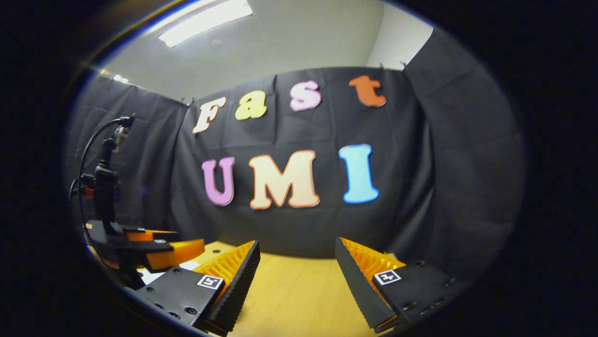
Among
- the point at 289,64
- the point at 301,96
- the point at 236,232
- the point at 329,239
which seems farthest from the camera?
the point at 289,64

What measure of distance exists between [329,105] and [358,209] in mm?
653

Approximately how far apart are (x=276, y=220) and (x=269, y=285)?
0.380 m

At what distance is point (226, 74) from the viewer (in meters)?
1.650

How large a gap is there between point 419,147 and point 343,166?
49.9 centimetres

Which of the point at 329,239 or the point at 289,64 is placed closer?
the point at 329,239

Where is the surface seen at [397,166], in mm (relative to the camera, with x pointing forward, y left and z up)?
(677, -504, 18)

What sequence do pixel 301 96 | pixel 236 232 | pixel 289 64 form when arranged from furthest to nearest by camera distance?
pixel 289 64 > pixel 301 96 > pixel 236 232

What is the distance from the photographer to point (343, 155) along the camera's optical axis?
0.740 m

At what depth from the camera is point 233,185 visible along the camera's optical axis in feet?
2.618

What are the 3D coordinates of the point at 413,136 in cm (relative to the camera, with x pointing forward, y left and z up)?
(68.7, -66.0, 21.6)

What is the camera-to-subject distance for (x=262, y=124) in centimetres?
86.7

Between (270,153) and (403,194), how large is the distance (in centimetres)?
74.9

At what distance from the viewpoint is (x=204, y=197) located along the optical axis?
2.740 ft

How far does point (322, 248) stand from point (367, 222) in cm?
26.9

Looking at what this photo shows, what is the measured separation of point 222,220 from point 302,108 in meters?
0.885

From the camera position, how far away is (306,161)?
76.7 centimetres

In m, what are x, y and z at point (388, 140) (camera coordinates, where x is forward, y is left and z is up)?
(0.711, -0.480, 0.175)

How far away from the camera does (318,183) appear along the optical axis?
2.409 feet

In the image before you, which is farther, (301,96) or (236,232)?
(301,96)

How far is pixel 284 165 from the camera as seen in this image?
0.783m

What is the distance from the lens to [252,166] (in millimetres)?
812

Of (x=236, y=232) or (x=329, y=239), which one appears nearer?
(x=329, y=239)
